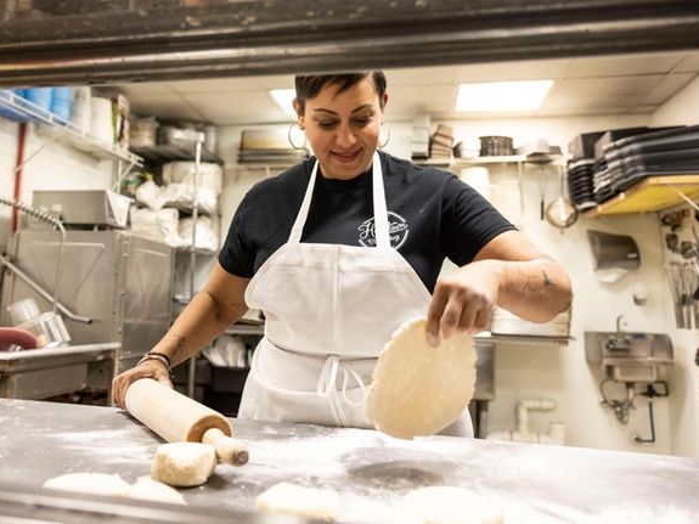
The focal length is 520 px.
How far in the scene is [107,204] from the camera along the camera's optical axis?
10.1 ft

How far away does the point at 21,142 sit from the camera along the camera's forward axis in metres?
3.18

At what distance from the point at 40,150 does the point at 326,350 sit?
2746mm

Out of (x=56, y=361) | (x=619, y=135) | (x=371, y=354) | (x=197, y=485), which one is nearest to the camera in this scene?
(x=197, y=485)

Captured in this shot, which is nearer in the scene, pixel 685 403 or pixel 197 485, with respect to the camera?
pixel 197 485

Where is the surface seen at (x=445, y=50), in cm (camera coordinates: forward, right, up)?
(48, 9, 19)

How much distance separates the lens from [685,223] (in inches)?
150

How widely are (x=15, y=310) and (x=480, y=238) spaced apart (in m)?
2.61

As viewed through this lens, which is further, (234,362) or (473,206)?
(234,362)

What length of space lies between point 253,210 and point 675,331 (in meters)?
3.73

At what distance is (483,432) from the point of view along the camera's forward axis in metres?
3.90

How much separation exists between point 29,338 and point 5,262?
1054mm

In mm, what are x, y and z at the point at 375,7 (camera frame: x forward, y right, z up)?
(465, 22, 225)

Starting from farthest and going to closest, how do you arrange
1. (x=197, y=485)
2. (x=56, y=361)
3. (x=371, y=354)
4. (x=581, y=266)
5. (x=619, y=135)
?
(x=581, y=266) > (x=619, y=135) > (x=56, y=361) > (x=371, y=354) > (x=197, y=485)

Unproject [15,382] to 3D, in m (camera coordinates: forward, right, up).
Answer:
(1.93, -1.30, -0.47)

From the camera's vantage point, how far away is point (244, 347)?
4066 mm

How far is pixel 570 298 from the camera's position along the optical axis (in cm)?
110

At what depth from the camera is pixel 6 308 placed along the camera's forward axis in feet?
9.40

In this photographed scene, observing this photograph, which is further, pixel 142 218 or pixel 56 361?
pixel 142 218

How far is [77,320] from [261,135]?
2261 millimetres

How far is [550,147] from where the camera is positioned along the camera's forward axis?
13.2ft

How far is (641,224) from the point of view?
422 cm

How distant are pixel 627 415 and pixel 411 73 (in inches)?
118
